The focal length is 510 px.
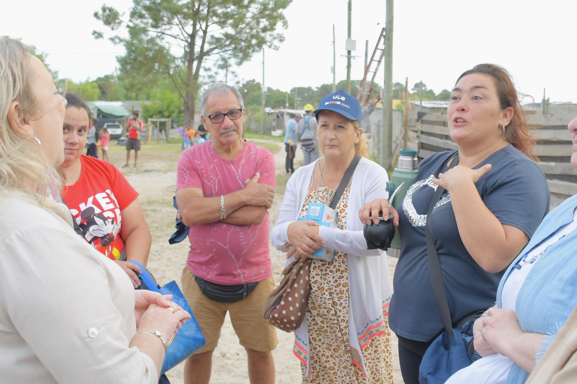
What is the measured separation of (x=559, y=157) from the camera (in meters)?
6.61

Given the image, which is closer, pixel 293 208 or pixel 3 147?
pixel 3 147

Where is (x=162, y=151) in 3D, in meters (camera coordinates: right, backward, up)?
(-6.35, -25.78, 2.03)

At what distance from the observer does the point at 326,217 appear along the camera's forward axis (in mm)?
2699

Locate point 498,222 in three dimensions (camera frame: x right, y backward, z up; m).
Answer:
(0.78, -1.86, -0.11)

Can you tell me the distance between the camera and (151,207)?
1073 centimetres

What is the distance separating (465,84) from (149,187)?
40.3 ft

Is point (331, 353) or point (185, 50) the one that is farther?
point (185, 50)

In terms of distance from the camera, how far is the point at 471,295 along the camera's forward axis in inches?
79.4

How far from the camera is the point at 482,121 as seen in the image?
7.05 ft

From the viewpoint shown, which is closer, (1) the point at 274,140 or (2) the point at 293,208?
(2) the point at 293,208

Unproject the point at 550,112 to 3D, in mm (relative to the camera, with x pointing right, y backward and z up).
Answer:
(3440, -6622, 1049)

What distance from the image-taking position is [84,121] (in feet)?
9.12

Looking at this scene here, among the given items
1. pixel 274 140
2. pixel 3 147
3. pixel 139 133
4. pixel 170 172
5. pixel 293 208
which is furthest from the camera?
pixel 274 140

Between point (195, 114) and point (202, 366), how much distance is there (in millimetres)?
27040

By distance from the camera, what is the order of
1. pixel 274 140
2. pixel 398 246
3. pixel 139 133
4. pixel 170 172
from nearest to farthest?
pixel 398 246, pixel 170 172, pixel 139 133, pixel 274 140

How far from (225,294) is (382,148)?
336 inches

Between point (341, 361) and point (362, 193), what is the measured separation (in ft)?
3.03

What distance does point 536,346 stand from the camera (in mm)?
1310

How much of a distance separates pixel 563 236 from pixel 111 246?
214 cm

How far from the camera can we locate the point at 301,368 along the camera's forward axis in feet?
9.90

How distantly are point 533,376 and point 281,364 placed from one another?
11.3 feet

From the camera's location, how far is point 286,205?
9.96ft
